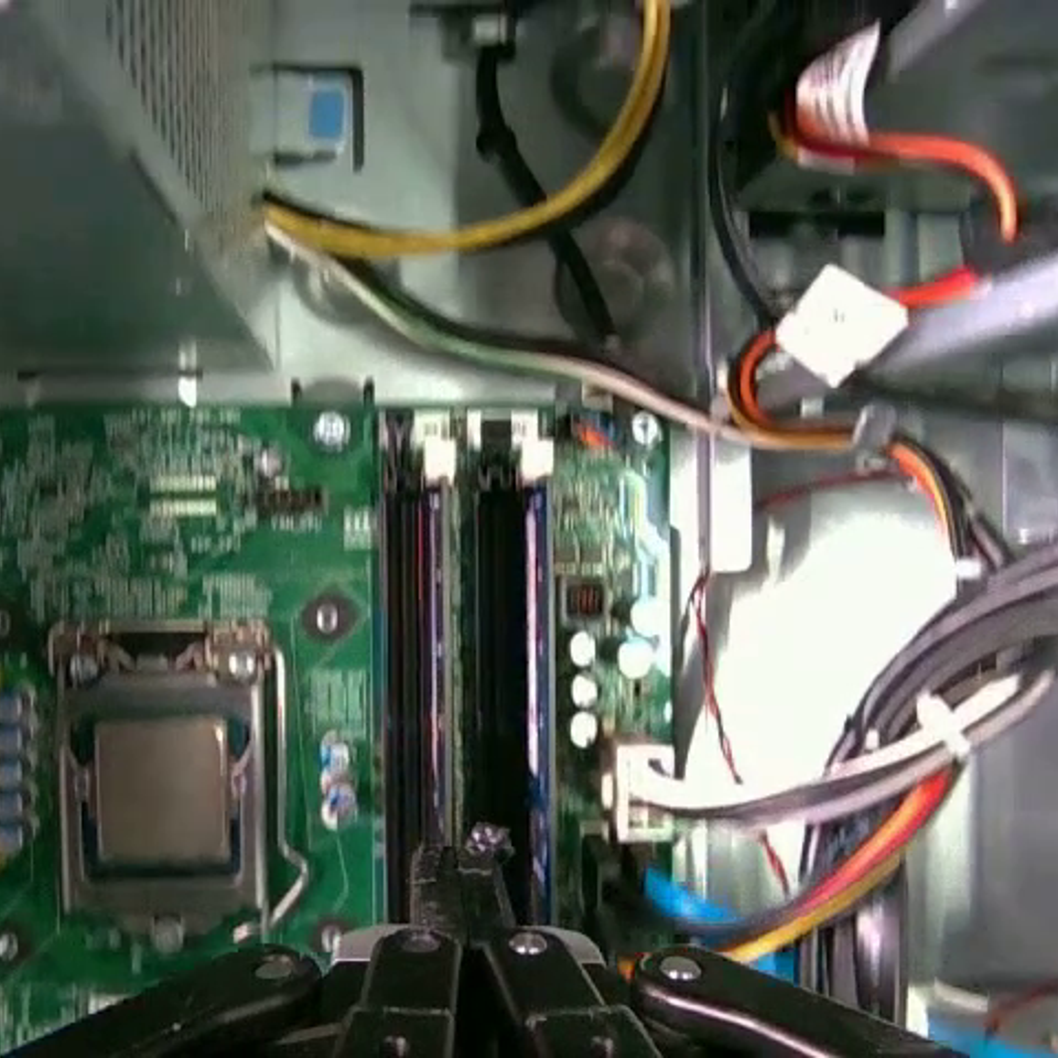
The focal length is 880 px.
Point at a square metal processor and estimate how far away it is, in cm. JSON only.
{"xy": [164, 770], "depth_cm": 19.6}
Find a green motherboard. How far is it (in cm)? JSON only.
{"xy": [60, 677], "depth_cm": 19.8}
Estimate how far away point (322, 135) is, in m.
0.21
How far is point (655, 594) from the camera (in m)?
0.20
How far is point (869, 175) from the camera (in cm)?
18.9
